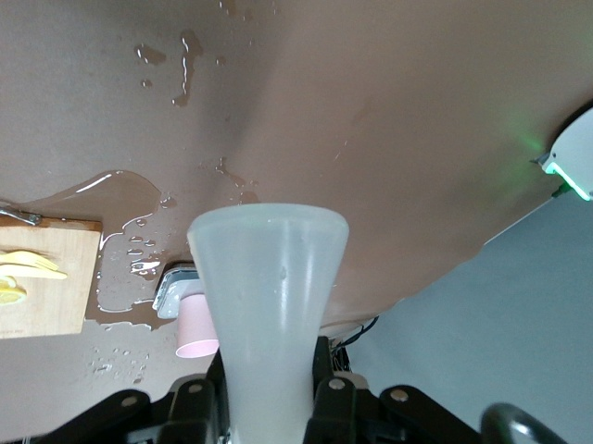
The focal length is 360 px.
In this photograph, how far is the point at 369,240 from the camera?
2.230 feet

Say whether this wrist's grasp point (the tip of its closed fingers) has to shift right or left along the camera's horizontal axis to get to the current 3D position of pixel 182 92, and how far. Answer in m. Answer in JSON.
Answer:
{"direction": "left", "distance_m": 0.095}

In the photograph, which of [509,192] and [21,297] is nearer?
[21,297]

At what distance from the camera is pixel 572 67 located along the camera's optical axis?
0.428m

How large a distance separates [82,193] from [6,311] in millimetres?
278

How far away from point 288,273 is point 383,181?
422 mm

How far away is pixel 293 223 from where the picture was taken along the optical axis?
0.132 meters

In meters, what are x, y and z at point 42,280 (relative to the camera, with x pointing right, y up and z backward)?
(-0.348, -0.078, -0.481)

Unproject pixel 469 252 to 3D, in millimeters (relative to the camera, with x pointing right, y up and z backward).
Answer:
(422, -73, -883)

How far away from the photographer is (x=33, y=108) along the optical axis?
0.997 ft

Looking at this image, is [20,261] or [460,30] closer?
[460,30]

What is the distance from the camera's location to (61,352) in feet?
2.452

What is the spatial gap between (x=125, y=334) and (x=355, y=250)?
1.691 ft

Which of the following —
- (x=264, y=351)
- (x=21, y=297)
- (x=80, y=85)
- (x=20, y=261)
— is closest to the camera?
(x=264, y=351)

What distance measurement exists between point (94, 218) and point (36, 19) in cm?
23.6

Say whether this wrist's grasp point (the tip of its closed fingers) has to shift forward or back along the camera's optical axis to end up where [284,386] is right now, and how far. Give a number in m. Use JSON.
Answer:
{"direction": "back", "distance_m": 0.031}

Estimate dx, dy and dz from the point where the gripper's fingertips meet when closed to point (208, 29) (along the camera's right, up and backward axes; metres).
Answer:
(-0.062, 0.216, -0.121)

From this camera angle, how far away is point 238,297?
135 millimetres

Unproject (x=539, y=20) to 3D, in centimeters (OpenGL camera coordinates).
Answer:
(24.4, 20.6, -36.0)

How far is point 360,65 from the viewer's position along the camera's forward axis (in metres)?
0.350

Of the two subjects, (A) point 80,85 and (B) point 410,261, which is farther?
(B) point 410,261

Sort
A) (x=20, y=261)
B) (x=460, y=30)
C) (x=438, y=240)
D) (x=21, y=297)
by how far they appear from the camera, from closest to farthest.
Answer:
(x=460, y=30) → (x=20, y=261) → (x=21, y=297) → (x=438, y=240)

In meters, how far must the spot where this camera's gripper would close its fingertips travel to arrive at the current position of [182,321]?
0.446

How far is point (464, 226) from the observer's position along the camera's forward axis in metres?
0.737

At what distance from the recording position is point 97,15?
10.16 inches

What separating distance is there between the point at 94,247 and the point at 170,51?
281mm

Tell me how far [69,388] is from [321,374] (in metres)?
1.109
